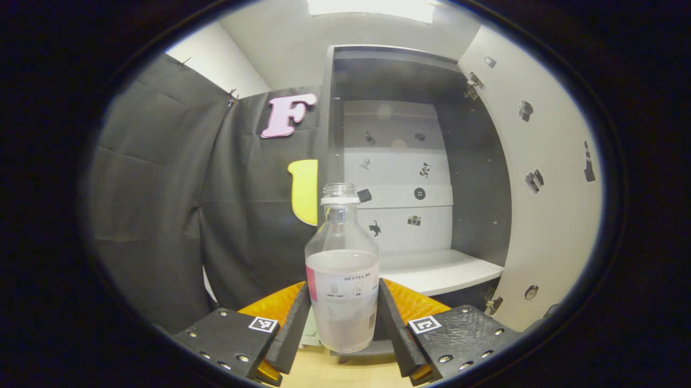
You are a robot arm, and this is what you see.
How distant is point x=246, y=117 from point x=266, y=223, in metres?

About 0.739 metres.

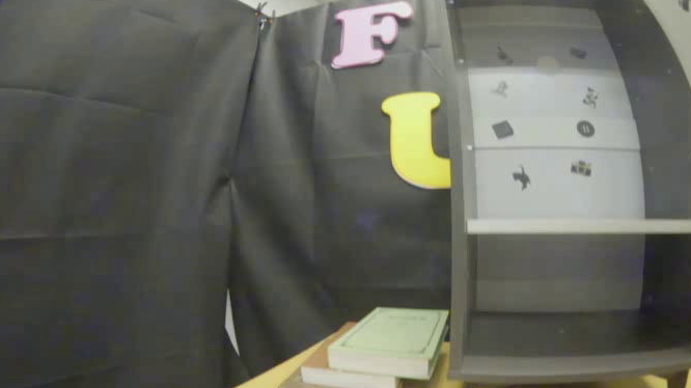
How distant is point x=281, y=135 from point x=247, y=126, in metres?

About 0.161 metres.

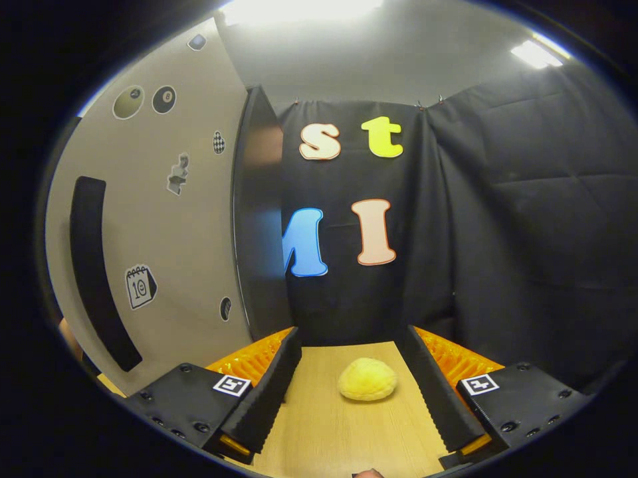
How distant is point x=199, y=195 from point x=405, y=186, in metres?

About 0.839 metres.

